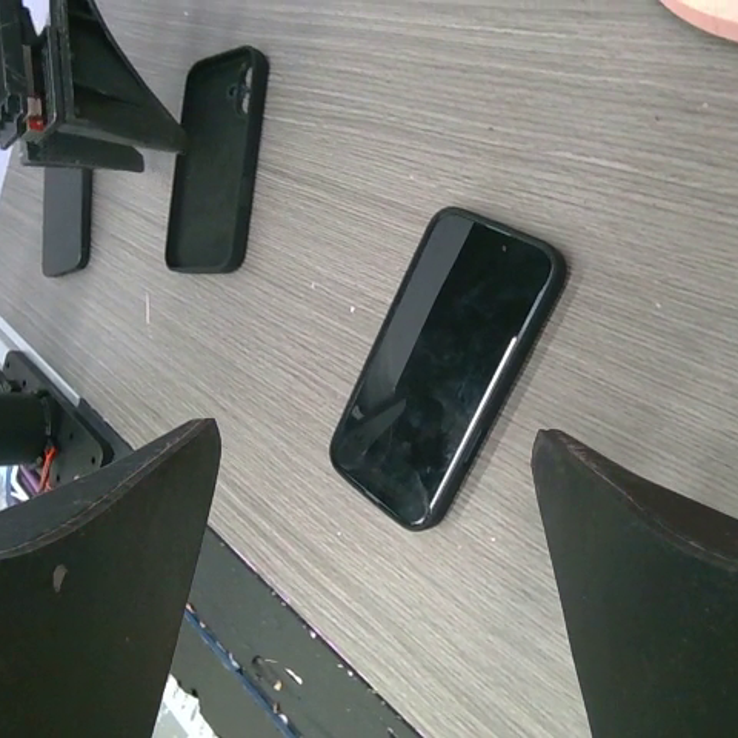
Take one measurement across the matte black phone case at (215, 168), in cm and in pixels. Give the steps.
True span ≈ 15.3 cm
Edges: (202, 272), (230, 51)
Span in pixels = √((230 - 202)² + (272 - 51)²) = 223 px
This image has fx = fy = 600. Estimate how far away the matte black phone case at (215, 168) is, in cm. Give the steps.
Distance from the camera = focal length × true span / span in pixels = 600 × 15.3 / 223 = 41.2 cm
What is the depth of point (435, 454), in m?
0.29
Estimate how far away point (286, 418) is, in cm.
36.2
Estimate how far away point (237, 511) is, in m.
0.38
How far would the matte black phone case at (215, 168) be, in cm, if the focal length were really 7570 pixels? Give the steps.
Distance from the camera = focal length × true span / span in pixels = 7570 × 15.3 / 223 = 519.4 cm
